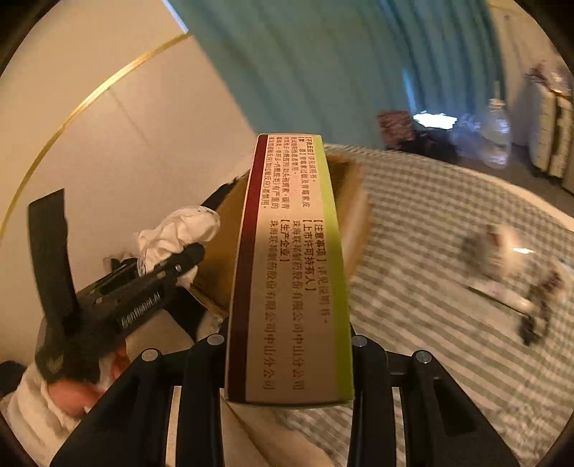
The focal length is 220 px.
farther of pixel 380,206 and pixel 195,100: Pixel 195,100.
more distant: pixel 216,424 or pixel 440,158: Pixel 440,158.
pixel 232,349 z-depth: 75 millimeters.
